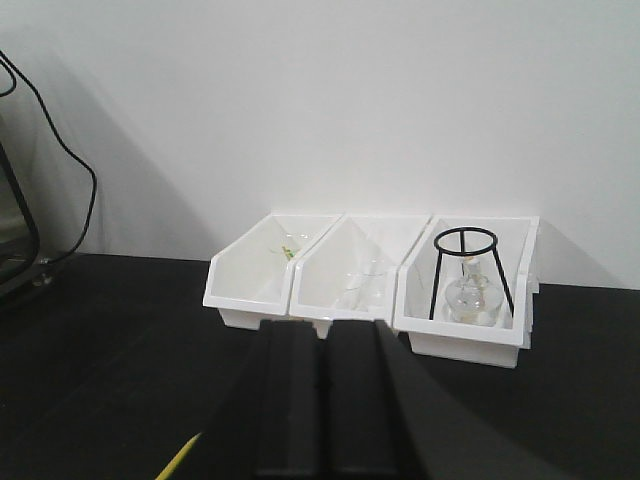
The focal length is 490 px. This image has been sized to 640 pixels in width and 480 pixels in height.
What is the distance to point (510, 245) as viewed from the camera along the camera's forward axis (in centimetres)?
73.4

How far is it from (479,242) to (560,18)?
0.297 m

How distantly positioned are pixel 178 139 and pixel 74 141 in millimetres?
292

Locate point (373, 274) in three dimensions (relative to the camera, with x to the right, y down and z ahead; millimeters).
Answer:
(93, 86, 854)

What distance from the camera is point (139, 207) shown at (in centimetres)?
109.2

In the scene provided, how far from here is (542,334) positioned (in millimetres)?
650

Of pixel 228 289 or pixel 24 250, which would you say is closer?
pixel 228 289

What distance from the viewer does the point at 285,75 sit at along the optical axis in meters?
0.807

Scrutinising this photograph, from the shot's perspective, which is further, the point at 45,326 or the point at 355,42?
the point at 45,326

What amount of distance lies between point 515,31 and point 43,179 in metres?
1.069

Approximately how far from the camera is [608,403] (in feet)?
1.739

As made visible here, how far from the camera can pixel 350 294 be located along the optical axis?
0.816 metres

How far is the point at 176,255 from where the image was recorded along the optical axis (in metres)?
1.106

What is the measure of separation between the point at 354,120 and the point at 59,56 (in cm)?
64.3

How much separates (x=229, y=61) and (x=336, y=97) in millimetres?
203

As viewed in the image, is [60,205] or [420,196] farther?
[60,205]

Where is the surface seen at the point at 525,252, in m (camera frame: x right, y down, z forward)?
(0.262, 0.035, 0.632)

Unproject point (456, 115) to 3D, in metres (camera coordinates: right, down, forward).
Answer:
(0.198, -0.158, 0.716)

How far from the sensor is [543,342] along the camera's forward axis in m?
0.635

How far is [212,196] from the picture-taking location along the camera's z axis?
0.987 meters

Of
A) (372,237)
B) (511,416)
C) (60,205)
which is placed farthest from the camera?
(60,205)

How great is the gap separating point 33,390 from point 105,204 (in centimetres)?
49.3

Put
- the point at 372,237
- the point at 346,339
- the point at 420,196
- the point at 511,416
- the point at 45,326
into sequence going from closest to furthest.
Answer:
the point at 346,339, the point at 511,416, the point at 420,196, the point at 372,237, the point at 45,326
